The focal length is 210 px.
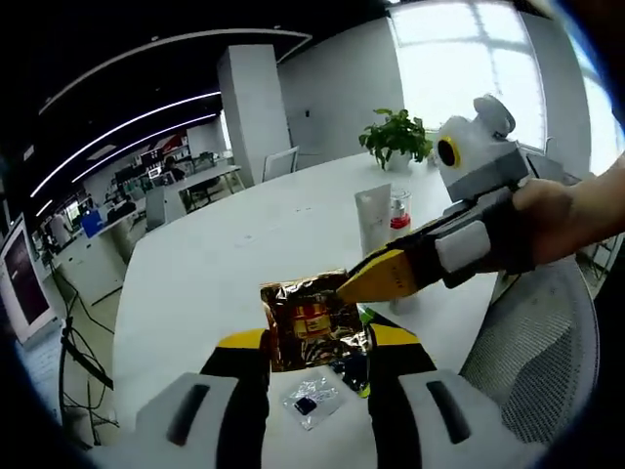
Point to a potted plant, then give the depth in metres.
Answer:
(395, 137), 0.862 metres

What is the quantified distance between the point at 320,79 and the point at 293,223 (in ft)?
10.17

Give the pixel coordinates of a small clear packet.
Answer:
(308, 403)

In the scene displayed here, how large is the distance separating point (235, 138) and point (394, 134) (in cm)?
254.0

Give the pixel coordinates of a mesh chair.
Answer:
[527, 362]

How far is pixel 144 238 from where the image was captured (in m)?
0.77

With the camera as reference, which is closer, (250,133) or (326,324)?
(326,324)

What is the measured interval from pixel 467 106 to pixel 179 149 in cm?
652.3

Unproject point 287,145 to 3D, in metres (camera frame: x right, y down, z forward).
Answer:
(-0.463, -1.375, 2.981)

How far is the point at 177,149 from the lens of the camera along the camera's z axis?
4.58 meters

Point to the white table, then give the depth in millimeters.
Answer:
[225, 264], 491 millimeters

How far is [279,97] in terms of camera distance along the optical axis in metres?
2.58

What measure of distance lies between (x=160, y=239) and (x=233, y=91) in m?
2.48

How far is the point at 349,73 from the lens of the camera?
2.24 m

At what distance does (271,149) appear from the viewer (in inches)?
111.38

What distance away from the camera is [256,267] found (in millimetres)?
462

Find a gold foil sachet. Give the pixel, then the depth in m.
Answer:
(312,320), 0.119 m

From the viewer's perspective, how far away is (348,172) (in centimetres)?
107.7

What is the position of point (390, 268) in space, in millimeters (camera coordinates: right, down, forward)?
(42, 20, 114)

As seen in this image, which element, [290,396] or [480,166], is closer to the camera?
[480,166]

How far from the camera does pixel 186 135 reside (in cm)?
460.8

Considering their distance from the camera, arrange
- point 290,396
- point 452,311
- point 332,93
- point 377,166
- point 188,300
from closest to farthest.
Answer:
point 290,396 → point 452,311 → point 188,300 → point 377,166 → point 332,93
